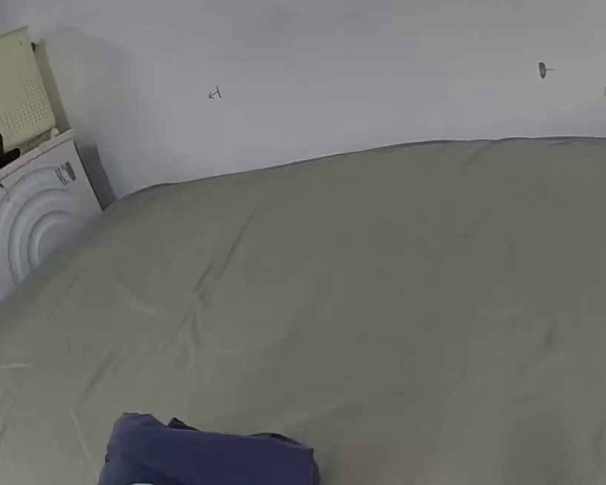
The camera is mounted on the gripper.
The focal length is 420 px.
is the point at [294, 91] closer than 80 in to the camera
Yes
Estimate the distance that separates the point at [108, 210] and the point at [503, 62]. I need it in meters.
1.325 m
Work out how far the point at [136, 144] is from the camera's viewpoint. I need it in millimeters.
1570 mm
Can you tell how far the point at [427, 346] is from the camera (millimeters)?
398 mm
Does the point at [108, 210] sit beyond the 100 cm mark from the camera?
Yes
